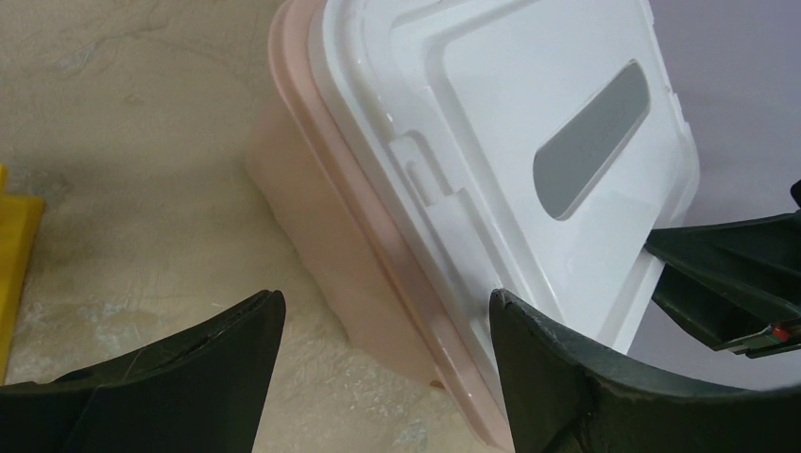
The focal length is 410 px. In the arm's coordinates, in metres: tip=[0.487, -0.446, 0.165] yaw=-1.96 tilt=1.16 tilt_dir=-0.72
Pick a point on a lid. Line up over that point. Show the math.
Lid: pixel (502, 101)
Going straight down, the gripper lands at: (259, 306)
Error right in the image: about 0.043 m
Error up in the image: about 0.083 m
Image right, in the arm's axes = (cos(yaw), sin(yaw)) = (cos(-1.96), sin(-1.96)) = (-0.379, -0.925)
Image up, in the arm's axes = (-sin(yaw), cos(yaw)) = (0.925, -0.379)
Move = error right * image right + error up * image up = 0.043 * (-0.379, -0.925) + 0.083 * (0.925, -0.379) = (0.060, -0.071) m
Goal = tip + move = (0.487, -0.446) + (0.060, -0.071) = (0.547, -0.517) m
Length of the move = sqrt(0.060^2 + (-0.071)^2) = 0.093 m
Already lined up (within 0.02 m)? 0.093 >= 0.02, so no
